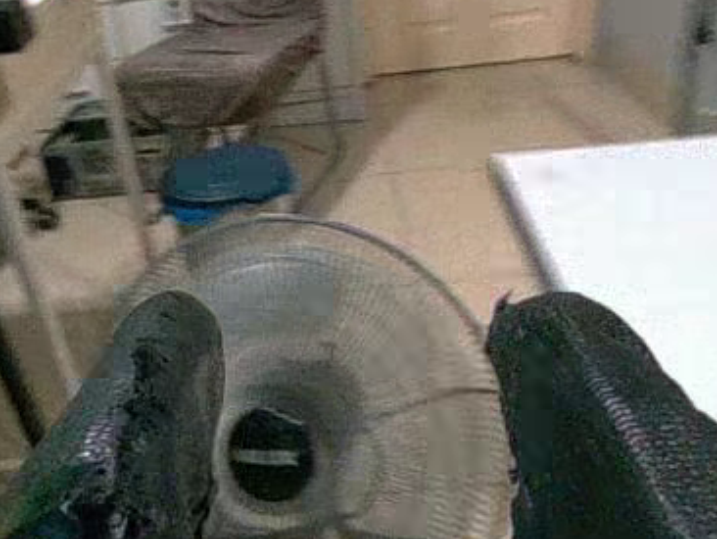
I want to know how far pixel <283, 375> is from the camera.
30.5 inches

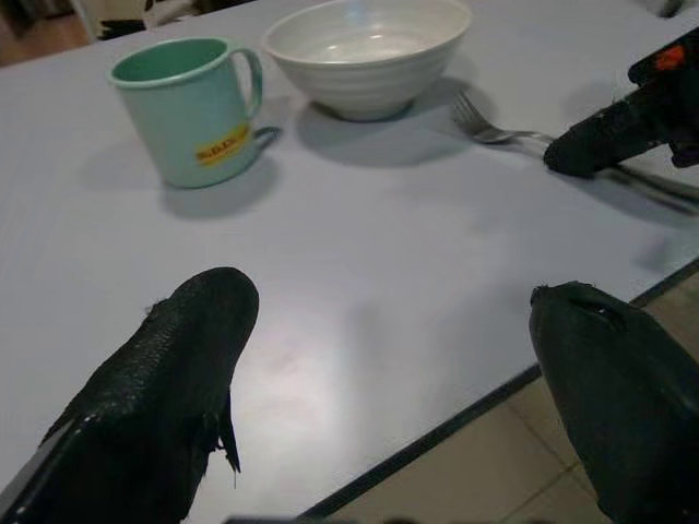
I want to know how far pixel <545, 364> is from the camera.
3.7 inches

